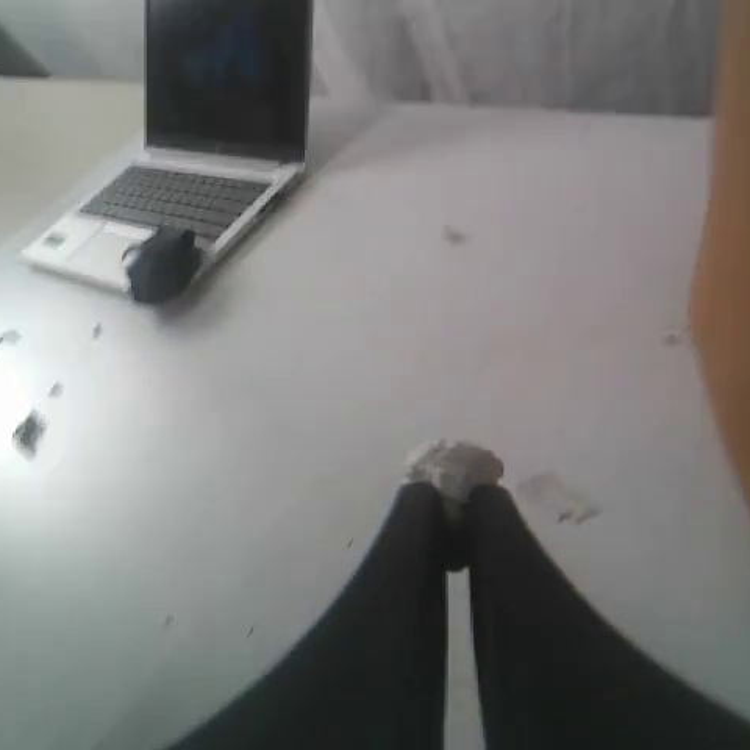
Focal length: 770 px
### Quick one: depth of the dark mouse at (164, 264)?
69.5 cm

### Quick one: depth of the laptop at (227, 61)?
84.7 cm

### Not the length, the width: how wide is the dark mouse at (164, 264)?
6.7 cm

